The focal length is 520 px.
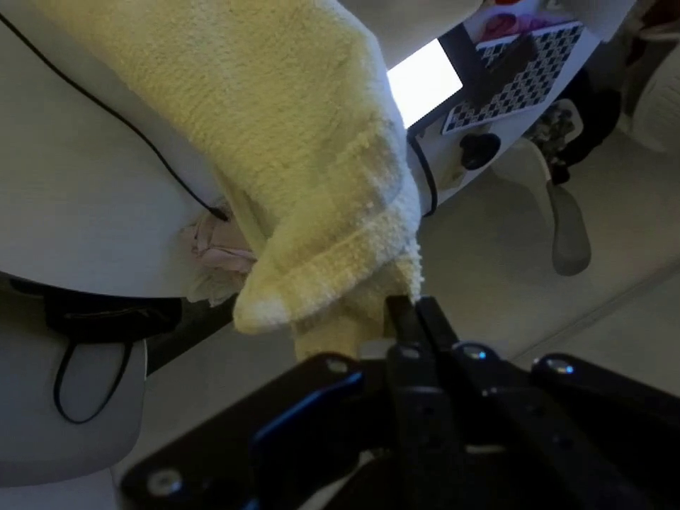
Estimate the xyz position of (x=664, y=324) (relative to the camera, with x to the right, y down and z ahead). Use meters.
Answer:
(1.072, 0.229, 1.767)

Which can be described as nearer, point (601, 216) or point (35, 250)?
point (35, 250)

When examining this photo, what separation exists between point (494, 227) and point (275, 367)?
113.1 centimetres

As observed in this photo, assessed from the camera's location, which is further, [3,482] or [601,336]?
[601,336]

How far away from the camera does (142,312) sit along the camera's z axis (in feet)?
4.040

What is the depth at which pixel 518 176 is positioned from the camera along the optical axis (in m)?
1.711

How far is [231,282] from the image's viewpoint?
1121mm

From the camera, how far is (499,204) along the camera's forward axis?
219.2cm

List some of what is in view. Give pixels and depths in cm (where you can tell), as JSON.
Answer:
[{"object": "towel", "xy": [301, 141]}, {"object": "table", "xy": [5, 163], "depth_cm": 73.5}, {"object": "pink cloth", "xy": [220, 244], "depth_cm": 101.0}]

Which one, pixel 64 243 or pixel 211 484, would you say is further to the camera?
pixel 64 243

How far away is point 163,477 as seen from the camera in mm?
84

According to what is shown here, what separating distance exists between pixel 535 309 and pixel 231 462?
2.012 m

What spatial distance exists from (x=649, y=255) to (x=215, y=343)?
1.878 m

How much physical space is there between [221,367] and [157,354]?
1.189 feet

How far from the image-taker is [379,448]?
0.128 meters

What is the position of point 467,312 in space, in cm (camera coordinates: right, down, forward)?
(49.6, 22.3, 205.6)

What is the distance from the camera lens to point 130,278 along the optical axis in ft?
3.400

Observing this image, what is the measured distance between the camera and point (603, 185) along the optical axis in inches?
80.72
